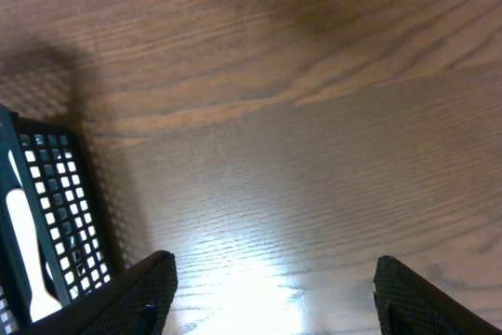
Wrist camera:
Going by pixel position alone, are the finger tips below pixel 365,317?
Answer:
no
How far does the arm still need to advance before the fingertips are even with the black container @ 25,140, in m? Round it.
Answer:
0.14 meters
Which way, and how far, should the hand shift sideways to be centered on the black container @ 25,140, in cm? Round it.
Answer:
left 18 centimeters
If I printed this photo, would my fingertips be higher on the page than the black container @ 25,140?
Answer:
no
